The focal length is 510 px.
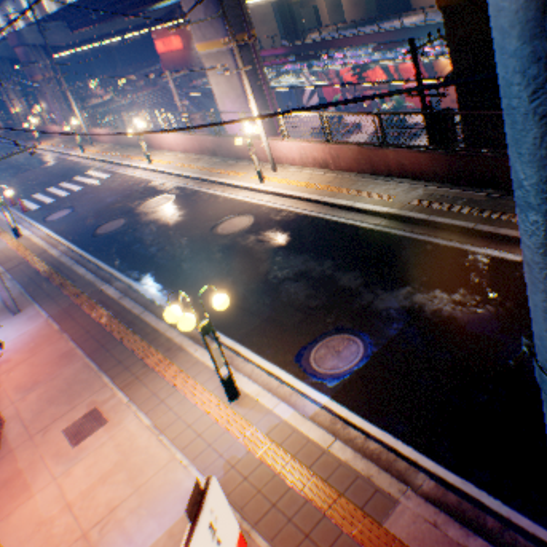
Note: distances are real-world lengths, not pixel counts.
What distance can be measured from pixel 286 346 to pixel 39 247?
1323cm

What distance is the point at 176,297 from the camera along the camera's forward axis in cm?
1406

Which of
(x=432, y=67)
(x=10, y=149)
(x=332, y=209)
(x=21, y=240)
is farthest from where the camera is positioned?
(x=10, y=149)

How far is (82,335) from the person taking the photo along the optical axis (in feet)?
44.1

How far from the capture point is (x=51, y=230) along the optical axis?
22.4 metres

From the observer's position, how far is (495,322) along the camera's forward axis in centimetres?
941

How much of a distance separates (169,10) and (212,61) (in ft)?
108

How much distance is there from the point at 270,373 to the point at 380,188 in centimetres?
762

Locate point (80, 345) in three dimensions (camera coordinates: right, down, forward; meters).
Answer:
(-4.49, 1.54, 13.07)

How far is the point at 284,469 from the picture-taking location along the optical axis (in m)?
8.13

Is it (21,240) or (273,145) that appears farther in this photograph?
(21,240)

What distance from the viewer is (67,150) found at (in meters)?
37.3

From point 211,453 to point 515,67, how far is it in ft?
28.9

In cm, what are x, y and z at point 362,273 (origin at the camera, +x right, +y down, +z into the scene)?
(216, -6, 1220)

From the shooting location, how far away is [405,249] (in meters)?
12.5

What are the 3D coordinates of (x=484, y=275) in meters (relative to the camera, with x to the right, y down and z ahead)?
(4.50, 0.00, 10.66)

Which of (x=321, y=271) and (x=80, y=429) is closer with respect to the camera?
(x=80, y=429)

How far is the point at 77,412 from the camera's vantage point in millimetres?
10917

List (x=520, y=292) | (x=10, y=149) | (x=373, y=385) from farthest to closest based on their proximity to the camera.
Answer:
(x=10, y=149)
(x=520, y=292)
(x=373, y=385)

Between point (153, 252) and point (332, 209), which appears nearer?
point (332, 209)

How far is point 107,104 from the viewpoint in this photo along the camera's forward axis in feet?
182

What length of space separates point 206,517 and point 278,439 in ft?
9.25

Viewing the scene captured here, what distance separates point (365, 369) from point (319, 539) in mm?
3135
